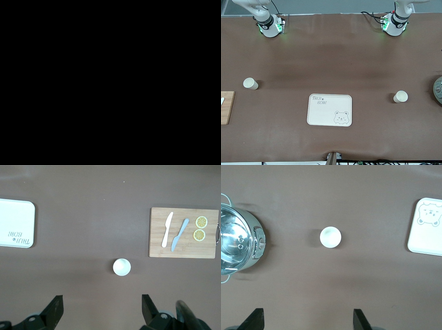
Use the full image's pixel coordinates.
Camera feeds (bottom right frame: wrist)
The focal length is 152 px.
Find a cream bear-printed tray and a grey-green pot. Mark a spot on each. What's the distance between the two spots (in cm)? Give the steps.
Cream bear-printed tray: at (427, 239), depth: about 62.9 cm
Grey-green pot: at (256, 243), depth: about 52.7 cm
Difference in the image plane: about 67.2 cm
Depth difference = 62.9 - 52.7 = 10.2 cm
Distance = sqrt(difference in the image plane^2 + depth difference^2) = sqrt(67.2^2 + 10.2^2) = 68.0 cm
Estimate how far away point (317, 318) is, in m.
0.692
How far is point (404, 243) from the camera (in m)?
0.637
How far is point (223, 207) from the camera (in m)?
0.488
